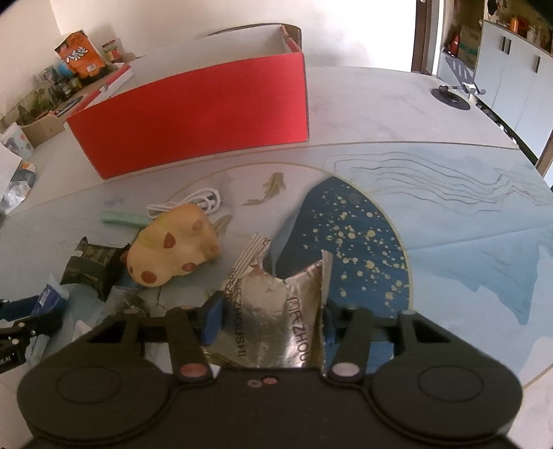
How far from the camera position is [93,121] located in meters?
0.214

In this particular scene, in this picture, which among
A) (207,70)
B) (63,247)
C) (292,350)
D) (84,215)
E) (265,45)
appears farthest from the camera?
(265,45)

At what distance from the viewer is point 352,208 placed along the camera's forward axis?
0.212 metres

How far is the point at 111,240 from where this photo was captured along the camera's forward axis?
0.225m

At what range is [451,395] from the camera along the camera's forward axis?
0.039m

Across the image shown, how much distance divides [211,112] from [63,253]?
0.758 ft

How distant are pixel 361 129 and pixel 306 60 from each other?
35.83 inches

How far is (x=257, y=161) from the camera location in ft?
0.862

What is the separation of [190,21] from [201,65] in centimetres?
74.3

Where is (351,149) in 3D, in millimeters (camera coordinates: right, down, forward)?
(87, -95, 259)

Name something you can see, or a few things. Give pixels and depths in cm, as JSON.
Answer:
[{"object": "foil pouch", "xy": [277, 314], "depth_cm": 11.4}]

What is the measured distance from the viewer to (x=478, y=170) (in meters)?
0.225

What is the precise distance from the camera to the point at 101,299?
175 millimetres

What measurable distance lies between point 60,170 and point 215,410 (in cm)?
51.0

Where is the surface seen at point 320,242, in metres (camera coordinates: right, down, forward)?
(0.038, 0.004, 0.197)

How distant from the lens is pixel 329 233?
7.89 inches

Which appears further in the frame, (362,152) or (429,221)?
(362,152)

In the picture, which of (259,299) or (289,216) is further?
(289,216)
